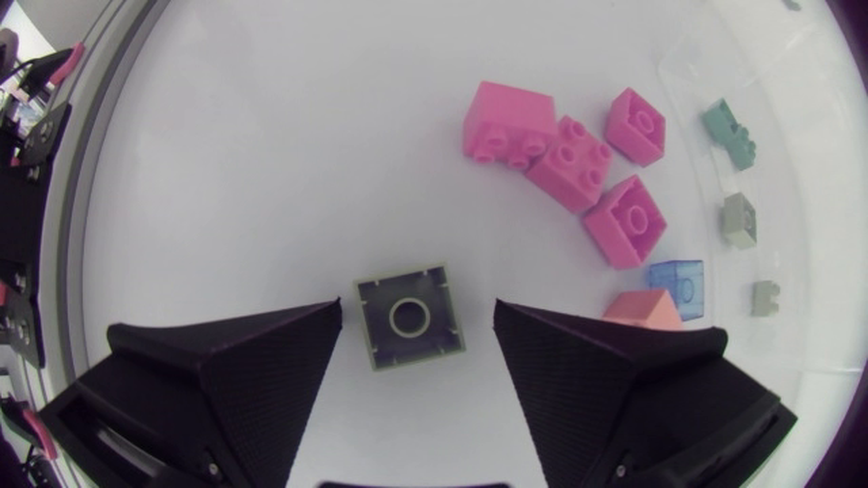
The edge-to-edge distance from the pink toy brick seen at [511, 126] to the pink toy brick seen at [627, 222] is 3 cm.
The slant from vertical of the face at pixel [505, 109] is 89 degrees.
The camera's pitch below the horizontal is 78 degrees.
